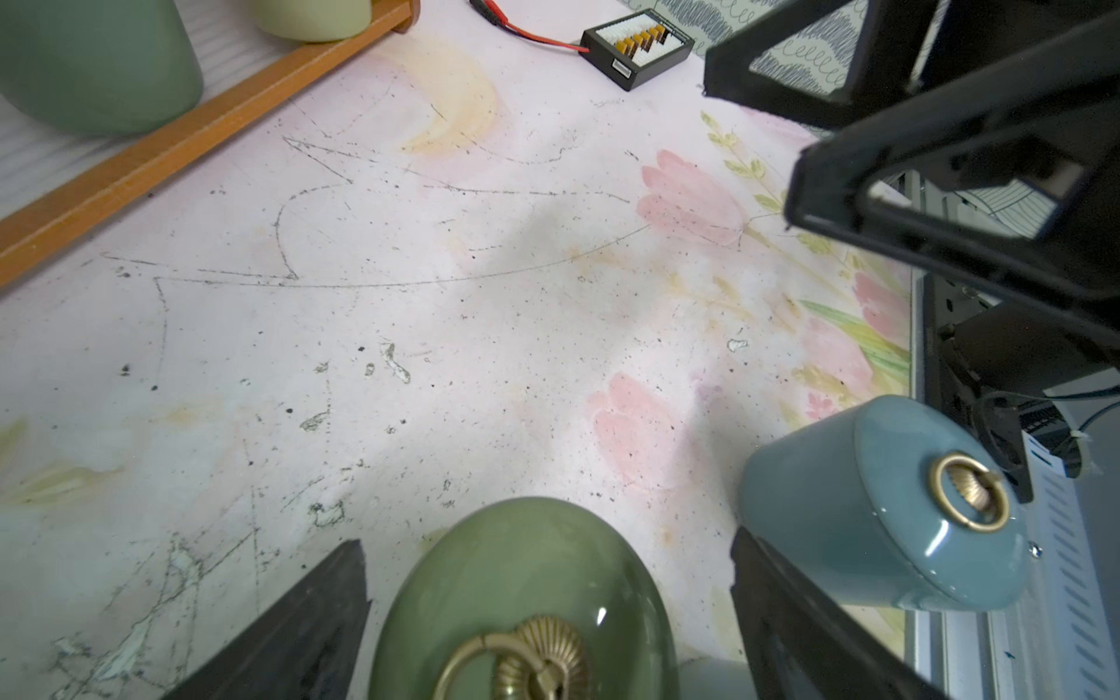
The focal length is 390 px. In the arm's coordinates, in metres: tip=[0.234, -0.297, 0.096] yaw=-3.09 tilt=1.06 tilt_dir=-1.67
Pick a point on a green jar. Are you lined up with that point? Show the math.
Green jar: pixel (99, 64)
Going straight down, the gripper lands at: (552, 562)
Error right in the image ≈ -0.195 m
Error up in the image ≈ 0.176 m
Image right, in the arm's axes = (cos(yaw), sin(yaw)) = (cos(-3.09), sin(-3.09)) = (-0.999, -0.052)
Image up, in the arm's axes = (-sin(yaw), cos(yaw)) = (0.052, -0.999)
Move = error right × image right + error up × image up = -0.195 × (-0.999, -0.052) + 0.176 × (0.052, -0.999) = (0.204, -0.166) m
Goal = tip + move = (0.234, -0.297) + (0.204, -0.166) = (0.438, -0.463) m
Length of the move = √(0.204² + (-0.166)²) = 0.263 m
Lined up (within 0.02 m)? 0.263 ≥ 0.02, so no
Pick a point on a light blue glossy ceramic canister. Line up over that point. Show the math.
Light blue glossy ceramic canister: pixel (881, 497)
Going straight down, the gripper lands at: (552, 562)
Error right in the image ≈ 0.127 m
Error up in the image ≈ 0.023 m
Image right, in the arm's axes = (cos(yaw), sin(yaw)) = (cos(-3.09), sin(-3.09)) = (-0.999, -0.052)
Image up, in the arm's axes = (-sin(yaw), cos(yaw)) = (0.052, -0.999)
Move = error right × image right + error up × image up = 0.127 × (-0.999, -0.052) + 0.023 × (0.052, -0.999) = (-0.126, -0.030) m
Goal = tip + move = (0.234, -0.297) + (-0.126, -0.030) = (0.108, -0.327) m
Length of the move = √((-0.126)² + (-0.030)²) = 0.130 m
Lined up before the move (within 0.02 m)? 0.130 ≥ 0.02, so no
